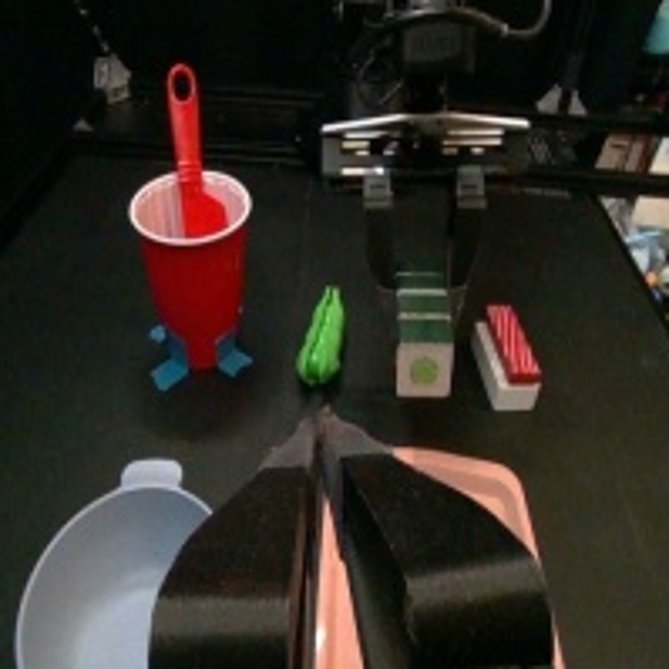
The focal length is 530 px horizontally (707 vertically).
pixel x=146, y=532 depth value - 35 cm.
pixel x=260, y=48 depth value - 90 cm.
pixel x=637, y=583 camera depth - 39 cm.
closer one (pixel x=589, y=99, pixel x=52, y=519) - Pixel x=52, y=519.
camera depth of pixel x=411, y=237 - 63 cm.
pixel x=196, y=206 camera distance - 49 cm.
